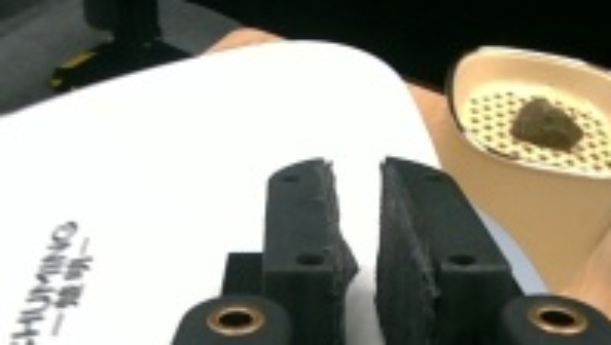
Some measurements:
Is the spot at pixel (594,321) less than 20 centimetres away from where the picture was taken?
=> yes
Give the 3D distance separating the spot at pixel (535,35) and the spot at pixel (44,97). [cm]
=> 122.1 centimetres
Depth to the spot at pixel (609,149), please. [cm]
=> 47.0 centimetres
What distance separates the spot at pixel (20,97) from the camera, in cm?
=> 176.1 centimetres
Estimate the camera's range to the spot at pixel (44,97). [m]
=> 1.771 metres
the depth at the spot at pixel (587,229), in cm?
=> 45.3 centimetres
